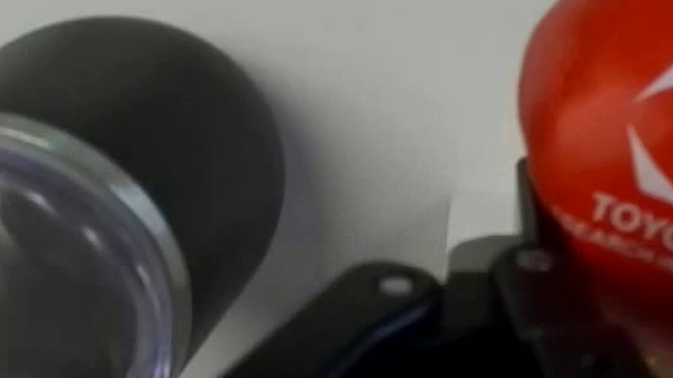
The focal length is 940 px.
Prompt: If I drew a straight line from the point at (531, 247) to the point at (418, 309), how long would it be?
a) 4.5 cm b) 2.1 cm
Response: b

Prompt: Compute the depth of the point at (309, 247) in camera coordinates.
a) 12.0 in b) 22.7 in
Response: a

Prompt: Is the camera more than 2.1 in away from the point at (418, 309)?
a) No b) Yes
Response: b

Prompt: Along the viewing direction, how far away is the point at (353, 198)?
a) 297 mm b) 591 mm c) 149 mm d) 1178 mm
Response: a

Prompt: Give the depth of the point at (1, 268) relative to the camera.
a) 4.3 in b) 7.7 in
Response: b

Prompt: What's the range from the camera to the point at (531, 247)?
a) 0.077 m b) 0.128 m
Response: b

